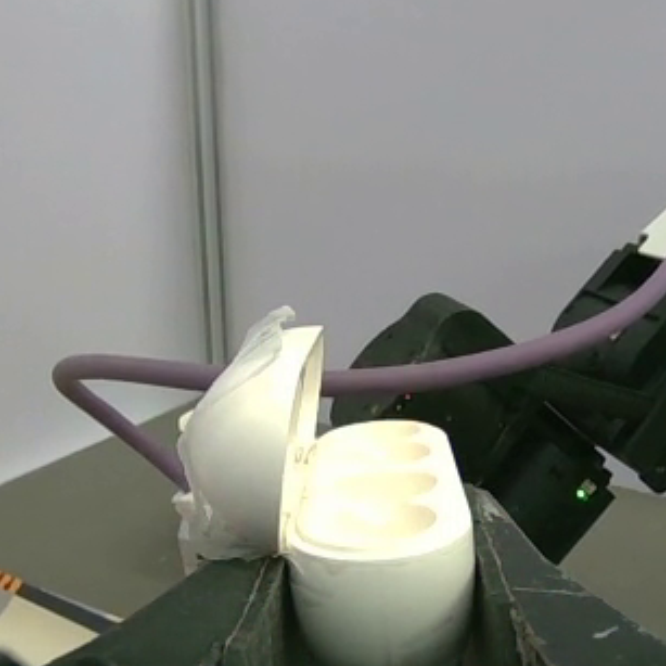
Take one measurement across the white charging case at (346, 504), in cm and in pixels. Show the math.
Physical span ≈ 4.9 cm
Edge pixels: (241, 356), (456, 658)
Span in the image = √((456 − 241)² + (658 − 356)²) = 371 px
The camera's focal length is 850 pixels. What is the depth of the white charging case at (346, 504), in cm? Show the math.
Depth = focal length × physical span / span in the image = 850 × 4.9 / 371 = 11.2 cm
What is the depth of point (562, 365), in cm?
34.2
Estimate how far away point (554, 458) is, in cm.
33.6
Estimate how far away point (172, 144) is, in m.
0.97
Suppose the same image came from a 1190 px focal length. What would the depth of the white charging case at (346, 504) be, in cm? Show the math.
Depth = focal length × physical span / span in the image = 1190 × 4.9 / 371 = 15.7 cm
